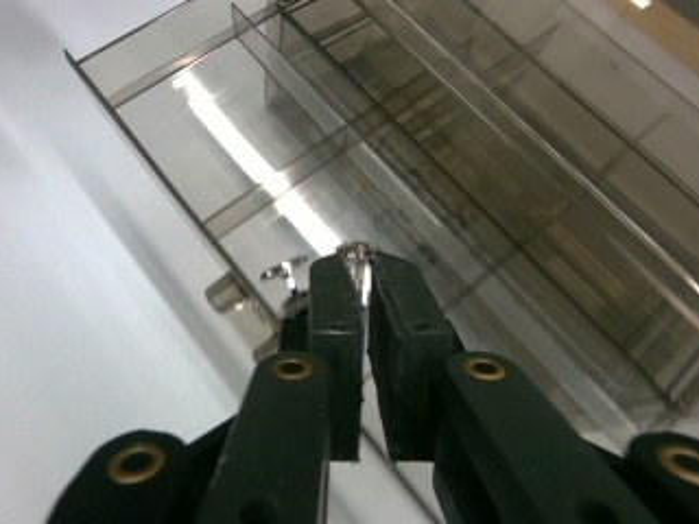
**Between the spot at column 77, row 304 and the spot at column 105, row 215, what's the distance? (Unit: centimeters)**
That's roughly 4.7 cm.

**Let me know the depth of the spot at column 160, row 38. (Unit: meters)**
Approximately 0.277 m.

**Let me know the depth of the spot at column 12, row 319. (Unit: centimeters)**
I'd say 20.6 cm.

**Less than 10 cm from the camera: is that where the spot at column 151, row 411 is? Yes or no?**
no

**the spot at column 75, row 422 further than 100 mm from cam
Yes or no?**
yes

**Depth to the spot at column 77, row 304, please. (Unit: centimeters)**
About 21.3 cm from the camera.

